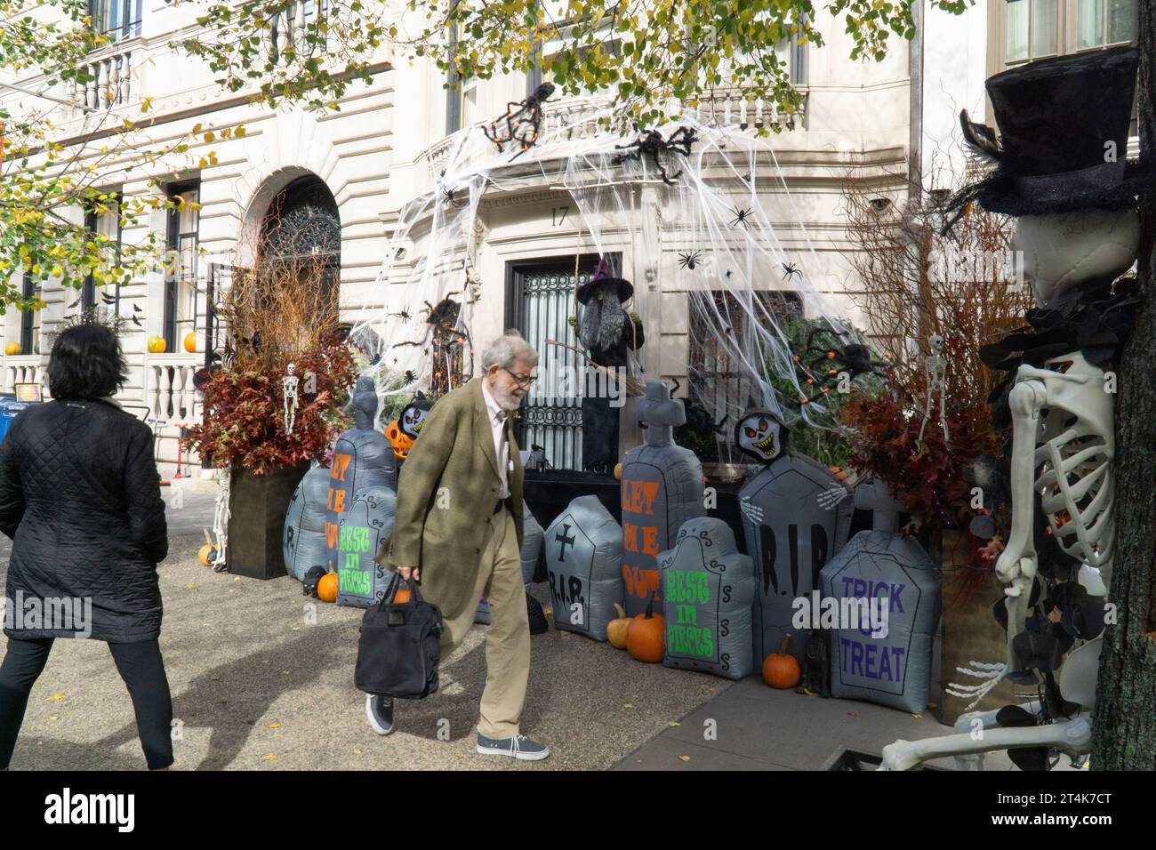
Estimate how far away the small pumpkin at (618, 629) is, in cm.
567.6
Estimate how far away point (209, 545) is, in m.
8.242
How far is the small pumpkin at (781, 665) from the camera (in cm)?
489.5
